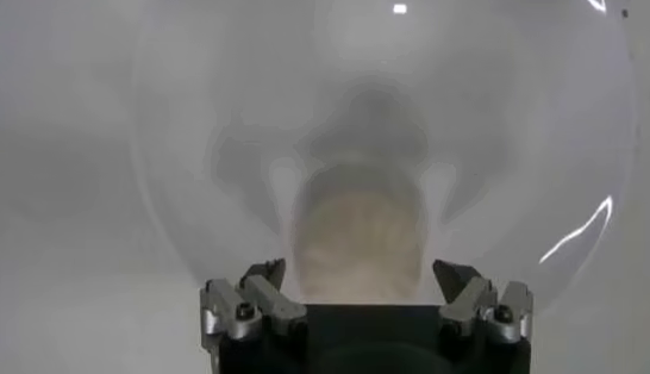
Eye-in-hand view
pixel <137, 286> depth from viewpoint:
25.7 centimeters
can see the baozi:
True
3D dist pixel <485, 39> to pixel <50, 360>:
34.9 centimeters
